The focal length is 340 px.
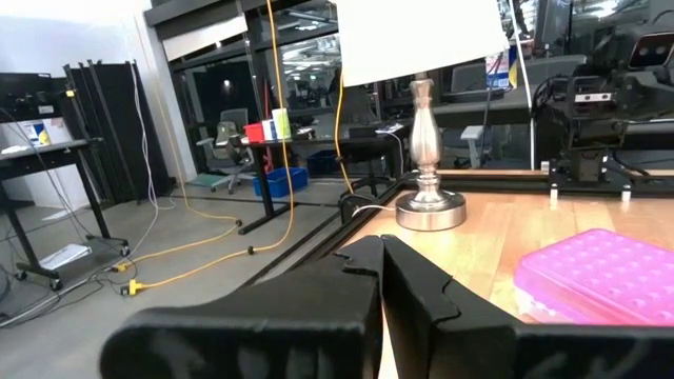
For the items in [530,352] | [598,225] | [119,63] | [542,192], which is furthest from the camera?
[119,63]

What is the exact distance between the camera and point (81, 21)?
4.04m

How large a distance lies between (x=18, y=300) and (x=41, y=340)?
2.475 ft

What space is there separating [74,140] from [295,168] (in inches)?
81.96

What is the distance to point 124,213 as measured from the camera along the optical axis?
4.18 m

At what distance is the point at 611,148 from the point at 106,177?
5.13 meters

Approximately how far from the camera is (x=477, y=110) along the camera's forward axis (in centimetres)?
103.2

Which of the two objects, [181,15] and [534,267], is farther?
[181,15]

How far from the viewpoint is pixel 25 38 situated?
11.944 ft

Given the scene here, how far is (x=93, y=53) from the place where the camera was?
13.581 feet

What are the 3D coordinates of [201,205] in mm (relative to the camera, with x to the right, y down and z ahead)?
(-1656, 152, 4071)

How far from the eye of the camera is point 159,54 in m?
4.59

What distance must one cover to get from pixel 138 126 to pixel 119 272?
8.465ft

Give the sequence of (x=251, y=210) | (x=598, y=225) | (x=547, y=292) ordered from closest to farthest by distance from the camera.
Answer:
(x=547, y=292) < (x=598, y=225) < (x=251, y=210)

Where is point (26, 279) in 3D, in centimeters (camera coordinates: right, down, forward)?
(-249.7, 68.9, 269.2)

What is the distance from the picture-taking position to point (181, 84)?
479.9cm

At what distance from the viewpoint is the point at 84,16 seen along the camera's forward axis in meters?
4.06

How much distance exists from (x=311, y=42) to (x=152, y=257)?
2905 mm

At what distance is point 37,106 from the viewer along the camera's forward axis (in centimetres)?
261.3

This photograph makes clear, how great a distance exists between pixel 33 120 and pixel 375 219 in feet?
10.49

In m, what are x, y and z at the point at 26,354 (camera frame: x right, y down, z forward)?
(-1.679, 0.864, 1.815)

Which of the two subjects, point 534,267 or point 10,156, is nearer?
point 534,267
